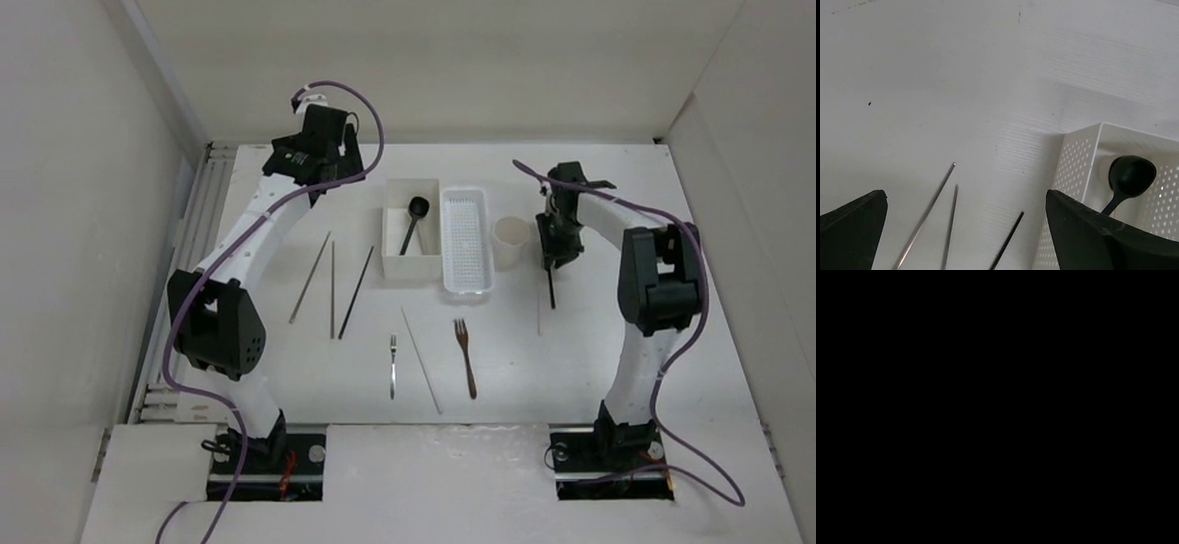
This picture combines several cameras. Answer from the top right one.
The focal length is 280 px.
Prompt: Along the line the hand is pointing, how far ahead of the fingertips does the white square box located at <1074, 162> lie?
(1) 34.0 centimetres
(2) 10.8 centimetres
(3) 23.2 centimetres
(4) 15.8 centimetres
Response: (2) 10.8 centimetres

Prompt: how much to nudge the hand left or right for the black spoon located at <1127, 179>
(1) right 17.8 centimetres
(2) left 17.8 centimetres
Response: (1) right 17.8 centimetres

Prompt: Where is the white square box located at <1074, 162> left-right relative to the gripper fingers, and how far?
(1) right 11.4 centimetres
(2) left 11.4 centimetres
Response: (1) right 11.4 centimetres

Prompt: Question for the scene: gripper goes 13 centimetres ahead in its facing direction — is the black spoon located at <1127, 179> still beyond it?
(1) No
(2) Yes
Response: (1) No

